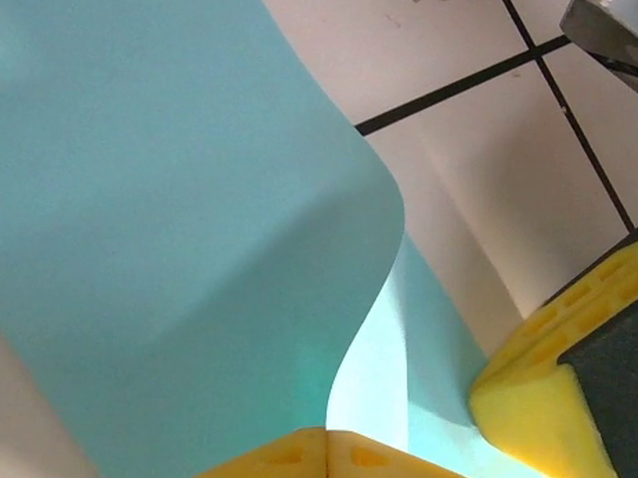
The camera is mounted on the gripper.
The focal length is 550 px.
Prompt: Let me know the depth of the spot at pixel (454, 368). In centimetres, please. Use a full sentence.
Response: From where the picture was taken, the spot at pixel (454, 368) is about 15.1 centimetres away.

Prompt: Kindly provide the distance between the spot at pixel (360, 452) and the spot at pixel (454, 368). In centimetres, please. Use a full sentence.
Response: The spot at pixel (360, 452) and the spot at pixel (454, 368) sit about 7.7 centimetres from each other.

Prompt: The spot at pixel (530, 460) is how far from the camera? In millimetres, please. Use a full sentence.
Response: The range from the camera to the spot at pixel (530, 460) is 134 millimetres.

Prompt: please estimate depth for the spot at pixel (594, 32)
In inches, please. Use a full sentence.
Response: The distance between the lens and the spot at pixel (594, 32) is 5.1 inches.

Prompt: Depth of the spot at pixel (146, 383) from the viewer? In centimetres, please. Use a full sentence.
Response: The spot at pixel (146, 383) has a depth from the camera of 12.0 centimetres.

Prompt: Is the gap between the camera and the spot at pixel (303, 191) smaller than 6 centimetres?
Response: no

